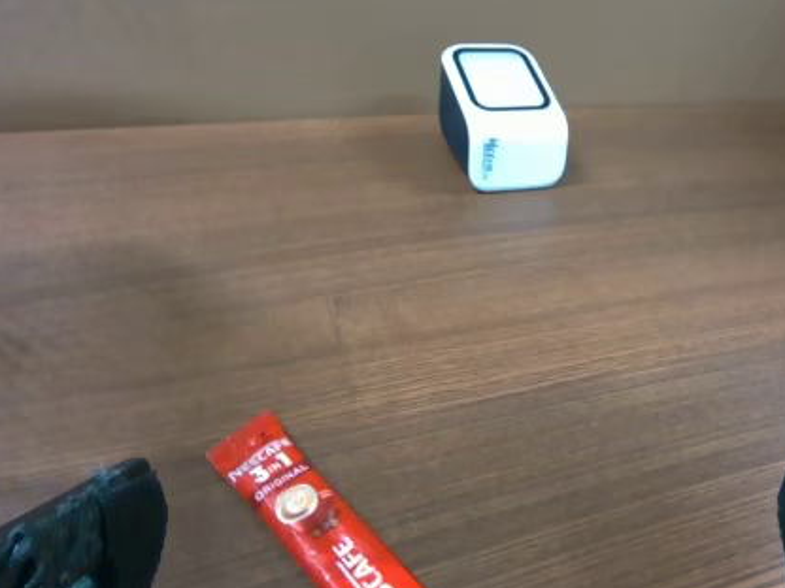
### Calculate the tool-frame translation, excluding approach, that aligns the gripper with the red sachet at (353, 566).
It's 0.048 m left and 0.136 m down in the gripper's frame.

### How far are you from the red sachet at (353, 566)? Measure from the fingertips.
The red sachet at (353, 566) is 0.172 m away.

